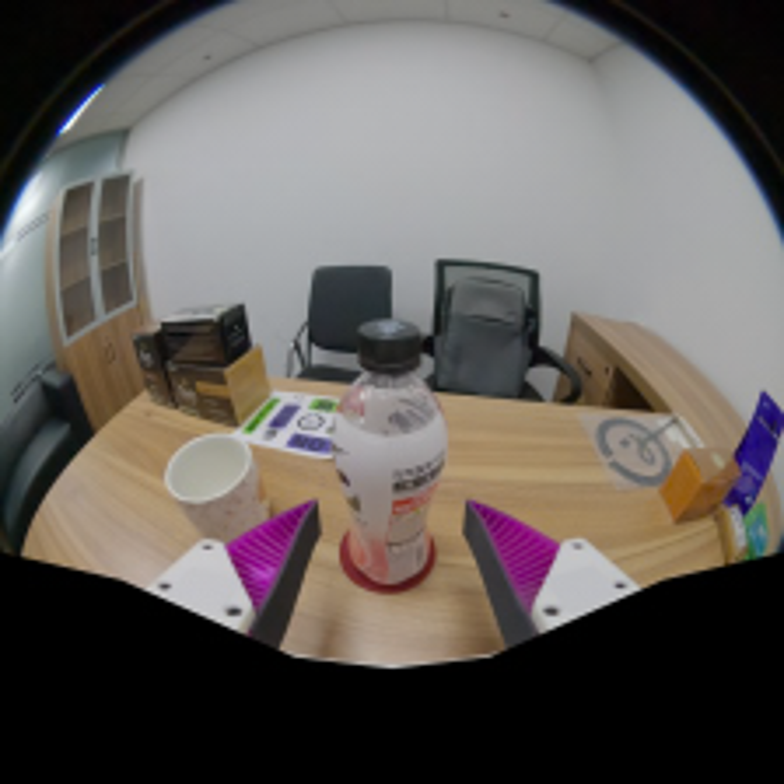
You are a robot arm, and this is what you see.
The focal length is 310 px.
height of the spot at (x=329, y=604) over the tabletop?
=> About 0.0 centimeters.
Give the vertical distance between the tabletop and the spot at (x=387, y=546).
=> About 7.7 centimeters.
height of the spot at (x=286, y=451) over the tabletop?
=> About 0.0 centimeters.
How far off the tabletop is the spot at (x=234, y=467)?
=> About 5.4 centimeters.
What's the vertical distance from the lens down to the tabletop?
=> About 26.1 centimeters.
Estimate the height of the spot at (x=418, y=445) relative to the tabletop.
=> About 16.5 centimeters.
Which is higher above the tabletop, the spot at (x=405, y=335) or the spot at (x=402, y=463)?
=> The spot at (x=405, y=335).
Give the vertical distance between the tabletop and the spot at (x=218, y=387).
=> About 7.1 centimeters.
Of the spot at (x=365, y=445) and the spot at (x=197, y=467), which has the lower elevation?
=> The spot at (x=197, y=467).
